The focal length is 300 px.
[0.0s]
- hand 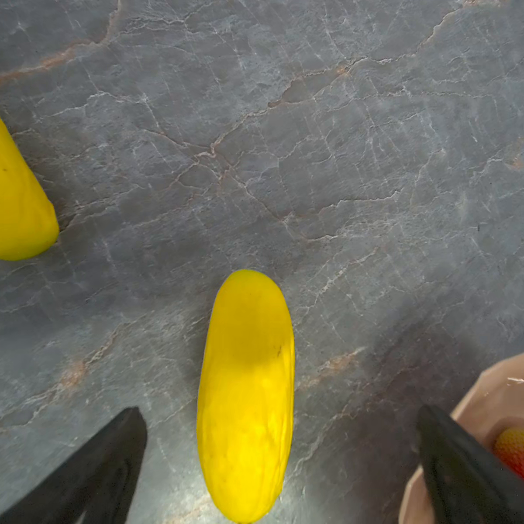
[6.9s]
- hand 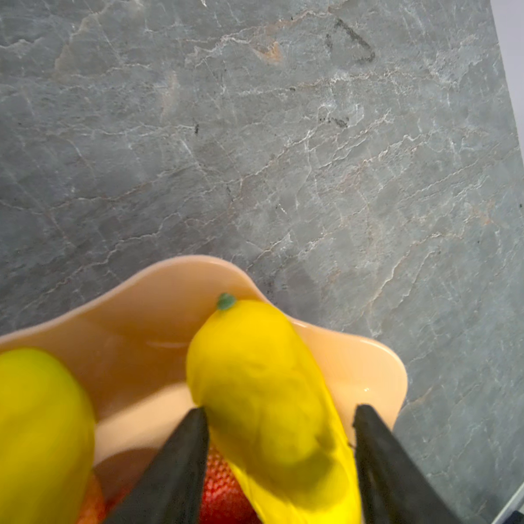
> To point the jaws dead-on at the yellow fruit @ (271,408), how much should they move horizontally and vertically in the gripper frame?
0 millimeters to the right / 10 millimeters up
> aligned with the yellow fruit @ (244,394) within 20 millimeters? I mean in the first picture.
No
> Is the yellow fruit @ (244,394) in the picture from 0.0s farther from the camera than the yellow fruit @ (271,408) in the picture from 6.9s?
Yes
